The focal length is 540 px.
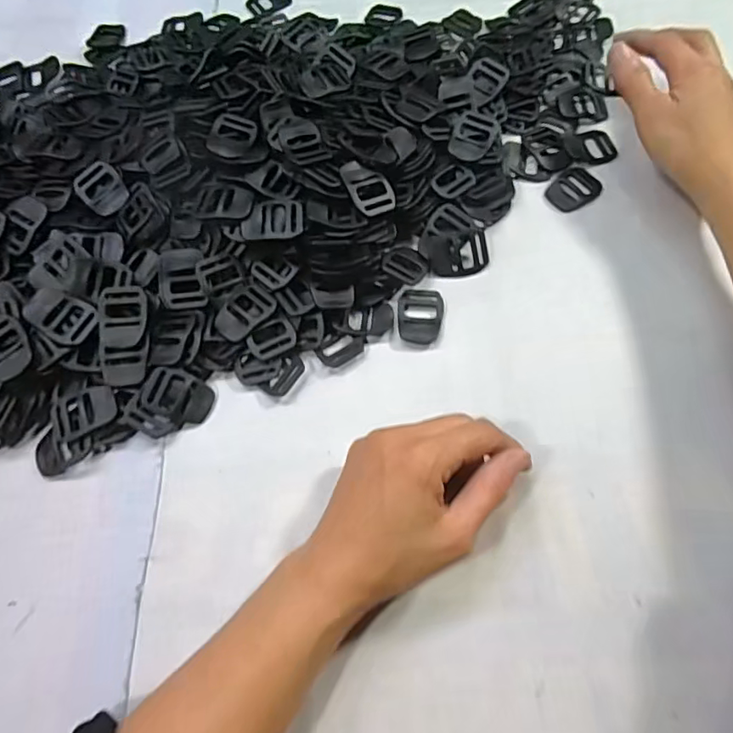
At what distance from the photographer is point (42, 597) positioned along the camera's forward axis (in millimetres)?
295

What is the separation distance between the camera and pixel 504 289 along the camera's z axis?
0.352 meters

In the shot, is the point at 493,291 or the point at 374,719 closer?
the point at 374,719

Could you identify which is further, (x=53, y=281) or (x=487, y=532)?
(x=53, y=281)

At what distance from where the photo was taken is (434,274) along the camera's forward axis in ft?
1.175

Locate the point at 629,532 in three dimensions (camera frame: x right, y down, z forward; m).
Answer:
(0.142, 0.090, 0.288)

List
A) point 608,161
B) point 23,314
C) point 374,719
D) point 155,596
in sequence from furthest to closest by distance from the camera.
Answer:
point 608,161
point 23,314
point 155,596
point 374,719

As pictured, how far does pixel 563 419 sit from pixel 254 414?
0.185 meters

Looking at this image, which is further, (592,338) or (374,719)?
(592,338)

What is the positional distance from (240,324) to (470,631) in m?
0.217

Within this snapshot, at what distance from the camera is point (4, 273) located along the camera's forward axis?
1.120ft

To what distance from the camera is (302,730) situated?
0.864 ft

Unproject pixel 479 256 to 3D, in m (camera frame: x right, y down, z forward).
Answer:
(0.075, -0.074, 0.356)

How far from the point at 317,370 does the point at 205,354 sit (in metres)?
0.070

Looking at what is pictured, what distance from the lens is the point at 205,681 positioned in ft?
0.780

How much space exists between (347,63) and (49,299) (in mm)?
269

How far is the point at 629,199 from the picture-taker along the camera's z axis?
0.375 m

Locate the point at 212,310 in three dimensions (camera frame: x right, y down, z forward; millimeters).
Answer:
(-97, -36, 341)

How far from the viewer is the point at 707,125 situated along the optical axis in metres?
0.312

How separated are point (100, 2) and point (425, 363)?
0.481 meters

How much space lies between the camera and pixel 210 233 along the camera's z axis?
345mm

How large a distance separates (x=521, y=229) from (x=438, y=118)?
98 millimetres

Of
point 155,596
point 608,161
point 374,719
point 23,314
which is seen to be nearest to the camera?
point 374,719
